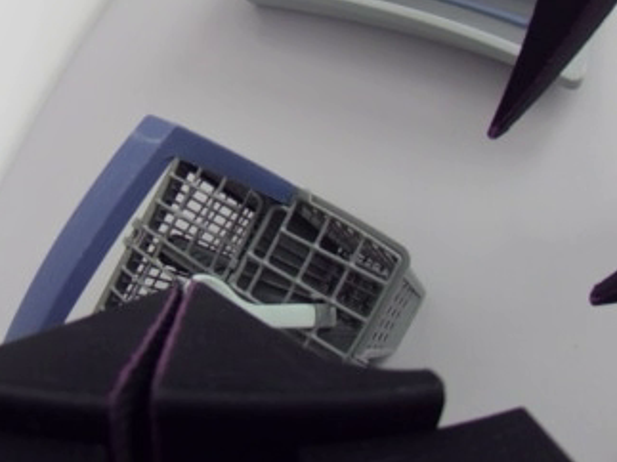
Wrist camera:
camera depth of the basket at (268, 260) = 20.4 centimetres
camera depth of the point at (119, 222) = 12.8 centimetres
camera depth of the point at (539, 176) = 27.8 centimetres
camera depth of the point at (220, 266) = 21.5 centimetres
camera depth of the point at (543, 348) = 25.1 centimetres
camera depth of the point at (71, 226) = 12.6 centimetres
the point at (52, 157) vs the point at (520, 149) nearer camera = the point at (520, 149)
